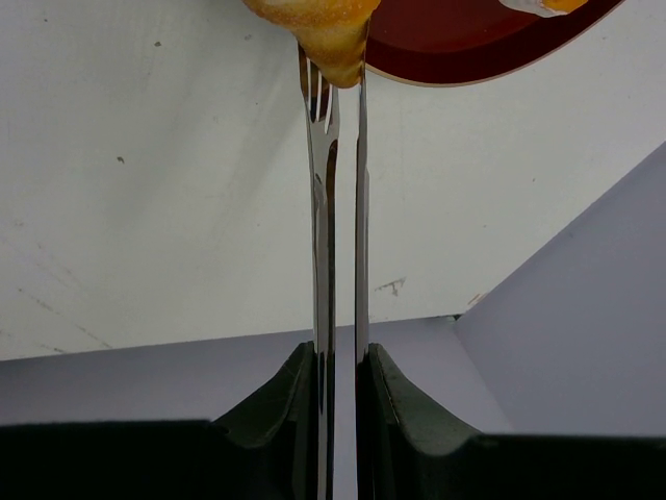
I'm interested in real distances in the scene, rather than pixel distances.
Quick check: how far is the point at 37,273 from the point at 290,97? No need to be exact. Roughly 0.21 m in a straight line.
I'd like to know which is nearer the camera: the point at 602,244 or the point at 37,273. The point at 37,273, by the look of it.
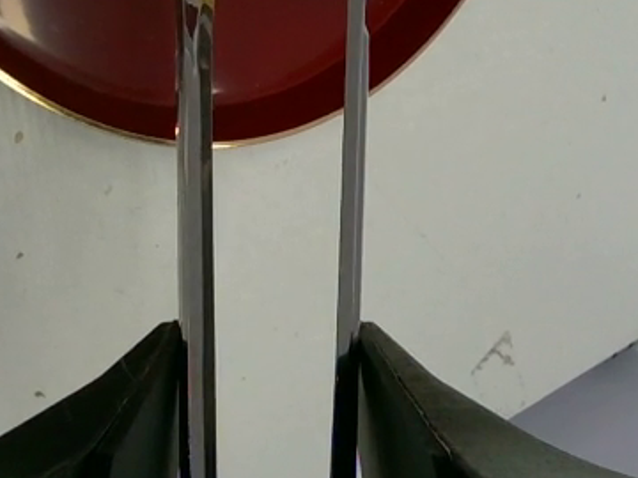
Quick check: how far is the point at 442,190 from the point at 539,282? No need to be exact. Roughly 0.16 m in a straight line.
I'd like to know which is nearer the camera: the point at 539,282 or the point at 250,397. The point at 250,397, by the look of it.
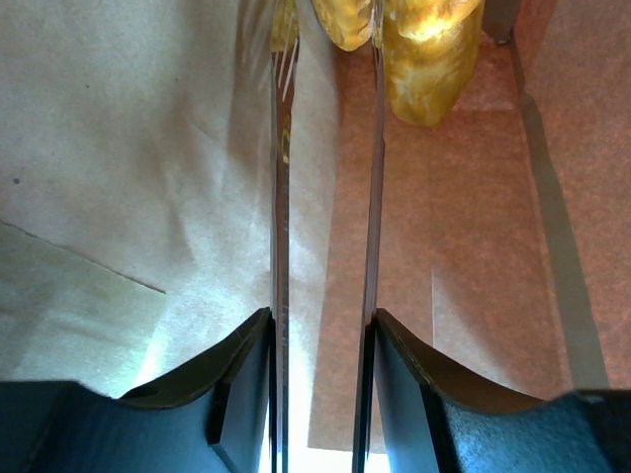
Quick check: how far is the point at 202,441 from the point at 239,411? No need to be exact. Roughly 0.02 m in a straight line.
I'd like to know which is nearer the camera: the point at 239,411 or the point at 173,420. The point at 173,420, by the look of it.
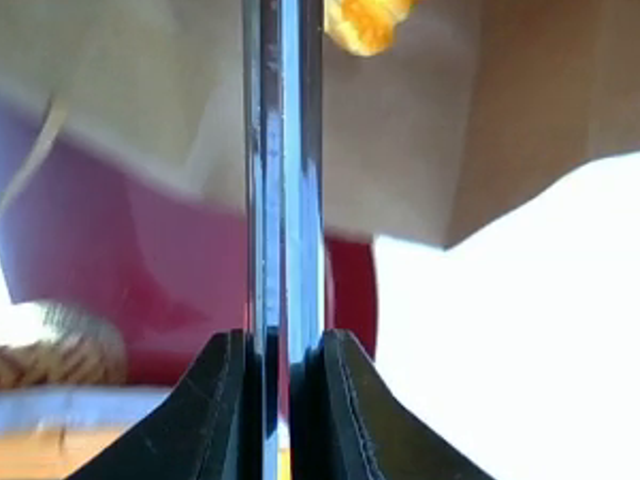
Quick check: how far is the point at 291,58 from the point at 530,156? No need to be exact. Roughly 0.12 m in a straight line.
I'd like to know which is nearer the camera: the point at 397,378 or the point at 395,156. The point at 395,156, by the look of it.
